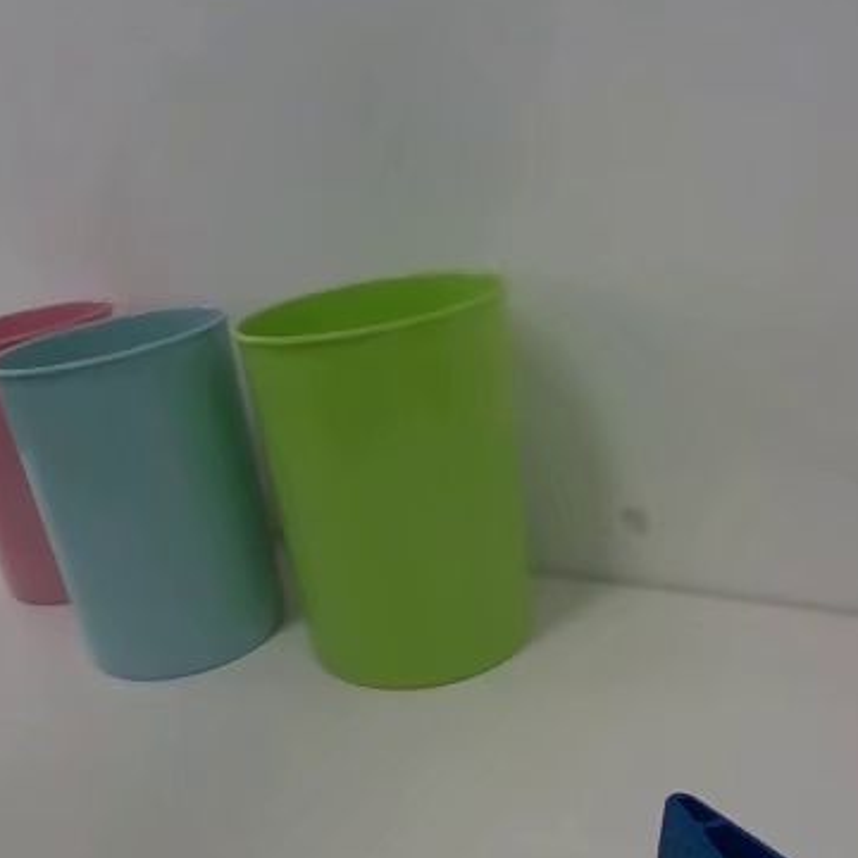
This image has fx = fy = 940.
[request] Give your best guess for how wide the blue bin seen at (141, 461) is.
[reply] 13.9 centimetres
[request] Can you tell whether the green bin seen at (392, 446) is broader than 9 centimetres? Write 1 for yes and 0 for no.
[reply] 1
[request] how big is the green bin seen at (392, 446) lengthwise
[reply] 25.1 centimetres
[request] How far is the green bin seen at (392, 446) from me, looking through this camera?
[reply] 48.1 centimetres
[request] distance from camera to the blue bin seen at (141, 461)?
[reply] 55.6 centimetres
[request] Give an estimate of the overall length of the blue bin seen at (141, 461).
[reply] 25.1 centimetres
